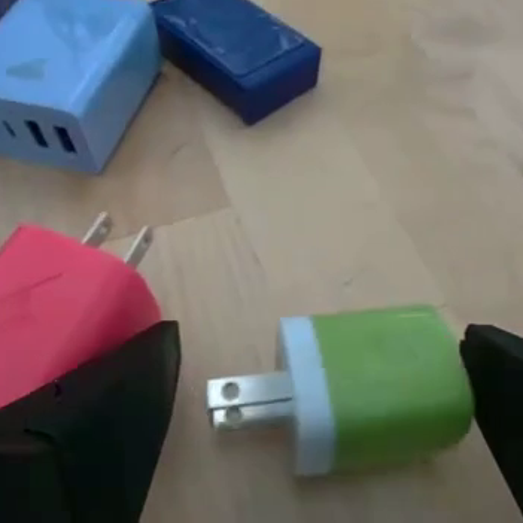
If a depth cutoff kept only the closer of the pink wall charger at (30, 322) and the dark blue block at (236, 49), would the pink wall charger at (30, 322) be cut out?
No.
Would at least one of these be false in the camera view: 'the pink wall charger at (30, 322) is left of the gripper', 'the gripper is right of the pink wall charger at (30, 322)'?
No.
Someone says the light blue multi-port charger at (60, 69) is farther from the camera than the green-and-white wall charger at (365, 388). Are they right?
Yes.
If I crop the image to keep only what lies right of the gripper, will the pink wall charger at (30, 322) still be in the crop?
No.
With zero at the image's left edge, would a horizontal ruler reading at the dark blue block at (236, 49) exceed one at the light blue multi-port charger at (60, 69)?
Yes.
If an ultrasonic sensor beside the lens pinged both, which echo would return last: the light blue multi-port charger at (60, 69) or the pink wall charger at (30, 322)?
The light blue multi-port charger.
